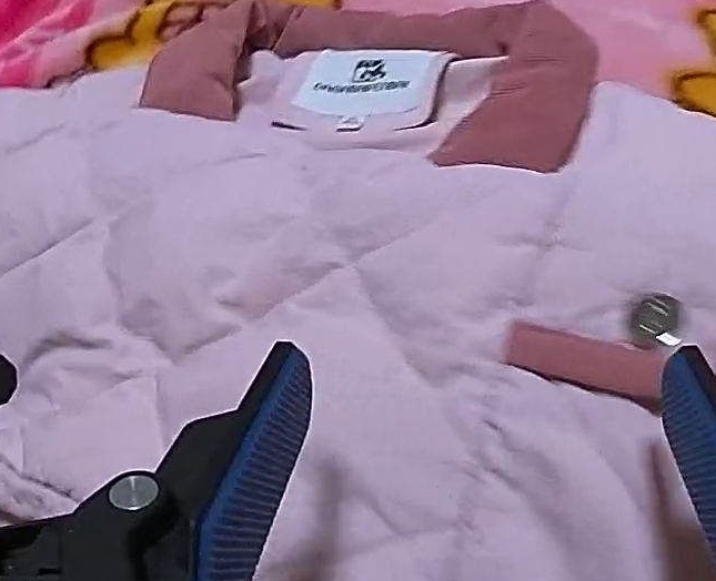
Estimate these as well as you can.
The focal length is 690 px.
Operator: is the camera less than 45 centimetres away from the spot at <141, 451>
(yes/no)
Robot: Yes
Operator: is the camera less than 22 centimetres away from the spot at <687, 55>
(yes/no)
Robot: No
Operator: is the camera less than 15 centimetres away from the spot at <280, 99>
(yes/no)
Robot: No
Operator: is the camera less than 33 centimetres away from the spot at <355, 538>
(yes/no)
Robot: Yes
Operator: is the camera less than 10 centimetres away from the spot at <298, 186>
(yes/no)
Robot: No
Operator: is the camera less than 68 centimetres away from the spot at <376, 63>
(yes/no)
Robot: Yes
